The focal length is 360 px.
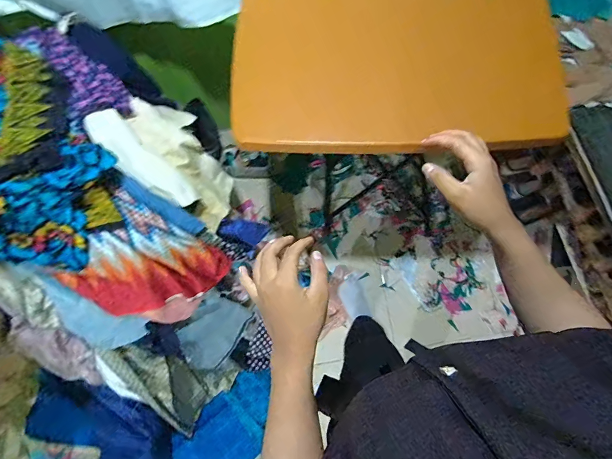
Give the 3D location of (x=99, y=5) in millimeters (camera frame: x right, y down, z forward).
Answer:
(-559, -613, 1056)

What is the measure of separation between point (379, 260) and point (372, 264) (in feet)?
0.090

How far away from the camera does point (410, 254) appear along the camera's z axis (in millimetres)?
1398

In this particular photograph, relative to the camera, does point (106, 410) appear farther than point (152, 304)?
Yes

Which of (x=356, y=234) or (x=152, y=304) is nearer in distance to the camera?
(x=152, y=304)

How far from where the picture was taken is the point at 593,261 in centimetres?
93.1

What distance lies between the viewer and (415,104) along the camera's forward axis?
115.3 centimetres

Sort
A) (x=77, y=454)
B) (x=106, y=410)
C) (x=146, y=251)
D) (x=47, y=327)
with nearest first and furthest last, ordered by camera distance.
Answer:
(x=146, y=251)
(x=47, y=327)
(x=106, y=410)
(x=77, y=454)

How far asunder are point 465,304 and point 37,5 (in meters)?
1.566

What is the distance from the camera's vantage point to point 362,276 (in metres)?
1.406

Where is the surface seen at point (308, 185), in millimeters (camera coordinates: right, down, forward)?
(15, -189, 1565)

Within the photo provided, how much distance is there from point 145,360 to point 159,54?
3.349ft

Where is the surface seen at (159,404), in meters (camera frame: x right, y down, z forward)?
(-0.411, 0.499, 1.076)

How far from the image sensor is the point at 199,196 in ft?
2.990

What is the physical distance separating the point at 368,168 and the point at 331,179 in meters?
0.169

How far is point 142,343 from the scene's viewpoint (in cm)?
98.7

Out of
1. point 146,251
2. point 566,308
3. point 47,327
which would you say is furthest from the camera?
point 47,327

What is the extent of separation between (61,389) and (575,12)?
6.801ft

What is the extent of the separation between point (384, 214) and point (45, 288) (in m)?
1.092

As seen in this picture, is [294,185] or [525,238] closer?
[525,238]

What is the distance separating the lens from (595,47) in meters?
0.851

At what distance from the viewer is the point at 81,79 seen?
0.867 m

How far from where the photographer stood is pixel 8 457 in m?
1.337
